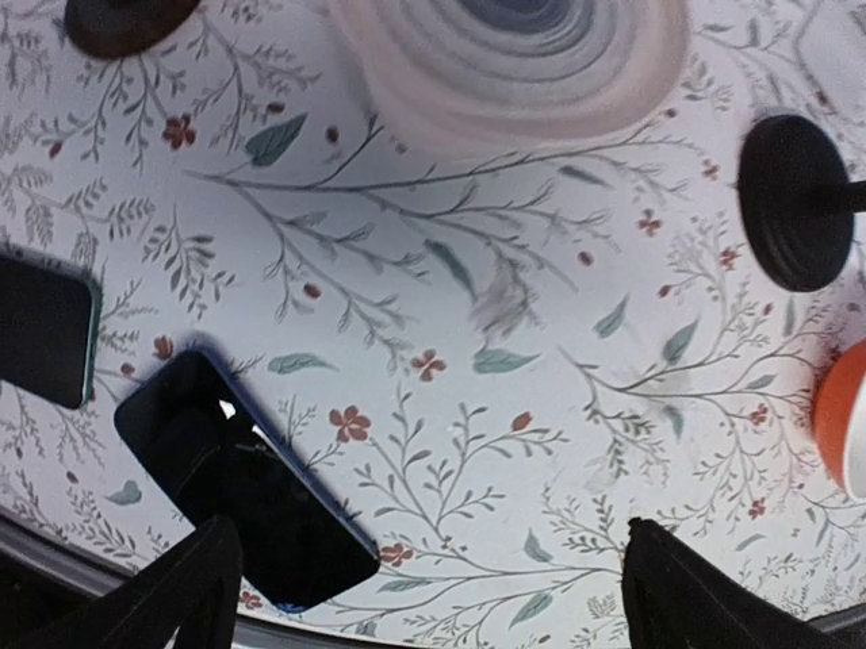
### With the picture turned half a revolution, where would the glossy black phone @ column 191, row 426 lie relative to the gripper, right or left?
right

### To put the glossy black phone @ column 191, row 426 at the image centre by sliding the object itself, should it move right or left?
right

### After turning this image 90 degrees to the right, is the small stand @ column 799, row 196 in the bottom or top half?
bottom

